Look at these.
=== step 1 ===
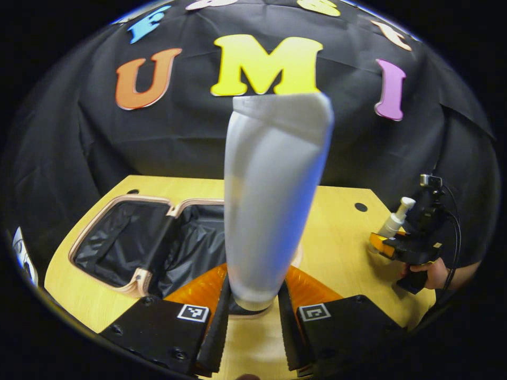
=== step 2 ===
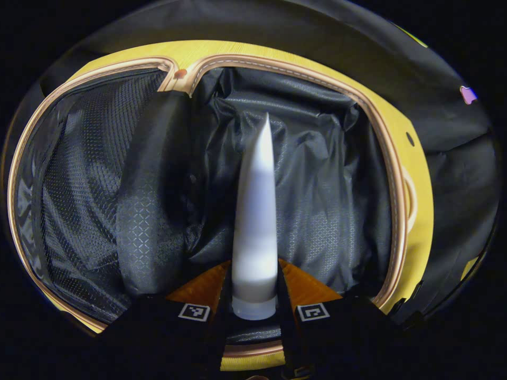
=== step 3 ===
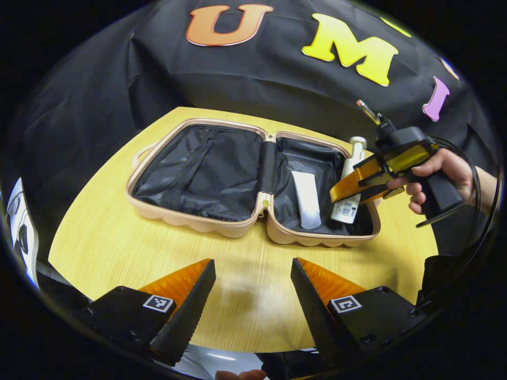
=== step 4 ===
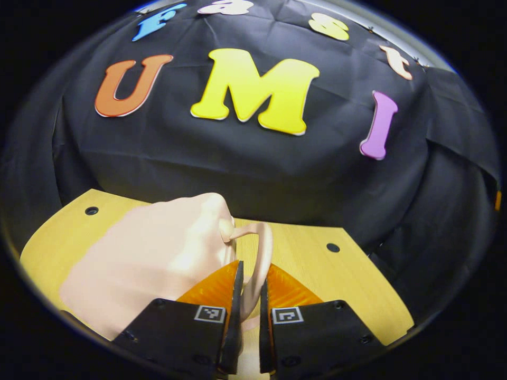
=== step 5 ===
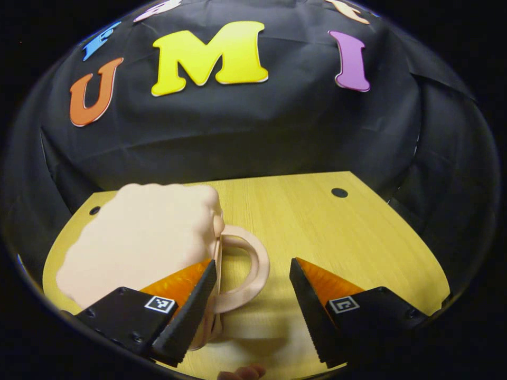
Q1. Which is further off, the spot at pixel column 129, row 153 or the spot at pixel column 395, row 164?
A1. the spot at pixel column 395, row 164

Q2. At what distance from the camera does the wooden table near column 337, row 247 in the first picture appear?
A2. about 0.36 m

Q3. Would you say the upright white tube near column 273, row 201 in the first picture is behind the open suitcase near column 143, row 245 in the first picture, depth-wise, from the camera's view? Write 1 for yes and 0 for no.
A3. 0

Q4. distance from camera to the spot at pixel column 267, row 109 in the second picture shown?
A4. about 0.19 m

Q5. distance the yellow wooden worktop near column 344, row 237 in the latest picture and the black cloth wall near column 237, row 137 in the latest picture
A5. about 0.40 m

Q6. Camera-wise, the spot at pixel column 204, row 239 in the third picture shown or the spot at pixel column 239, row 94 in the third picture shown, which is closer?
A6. the spot at pixel column 204, row 239 in the third picture shown

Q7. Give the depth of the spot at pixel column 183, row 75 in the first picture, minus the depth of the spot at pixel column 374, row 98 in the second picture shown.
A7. 0.08 m

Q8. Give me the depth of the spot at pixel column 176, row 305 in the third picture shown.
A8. about 0.06 m

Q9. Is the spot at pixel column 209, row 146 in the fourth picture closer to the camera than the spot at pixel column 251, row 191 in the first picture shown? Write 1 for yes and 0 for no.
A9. 0

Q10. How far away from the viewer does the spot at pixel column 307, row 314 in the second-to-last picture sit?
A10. about 0.06 m

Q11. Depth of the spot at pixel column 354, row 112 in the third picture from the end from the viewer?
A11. about 0.49 m

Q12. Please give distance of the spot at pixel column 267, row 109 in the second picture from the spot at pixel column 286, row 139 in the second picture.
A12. about 0.05 m

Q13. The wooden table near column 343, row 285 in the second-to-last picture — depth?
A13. about 0.33 m

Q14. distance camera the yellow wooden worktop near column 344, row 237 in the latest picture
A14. about 0.31 m

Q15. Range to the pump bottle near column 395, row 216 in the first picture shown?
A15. about 0.28 m

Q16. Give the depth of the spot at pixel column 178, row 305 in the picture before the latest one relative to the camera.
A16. about 0.06 m

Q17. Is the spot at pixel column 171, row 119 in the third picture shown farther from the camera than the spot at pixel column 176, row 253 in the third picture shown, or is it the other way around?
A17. the spot at pixel column 171, row 119 in the third picture shown

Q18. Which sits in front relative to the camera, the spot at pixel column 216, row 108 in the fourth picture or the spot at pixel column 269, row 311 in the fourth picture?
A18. the spot at pixel column 269, row 311 in the fourth picture

